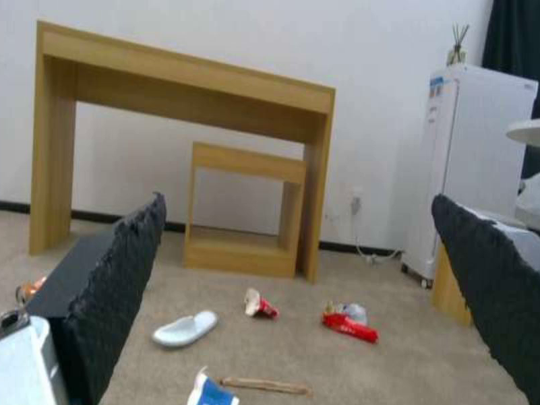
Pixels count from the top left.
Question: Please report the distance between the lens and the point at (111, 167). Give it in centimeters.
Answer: 202.2 cm

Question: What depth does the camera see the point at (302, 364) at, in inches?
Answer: 39.6 in

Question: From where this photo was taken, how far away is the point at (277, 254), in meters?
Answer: 1.675 m

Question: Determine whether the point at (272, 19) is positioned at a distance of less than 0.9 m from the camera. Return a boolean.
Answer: false

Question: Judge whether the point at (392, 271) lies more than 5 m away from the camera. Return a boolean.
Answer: false

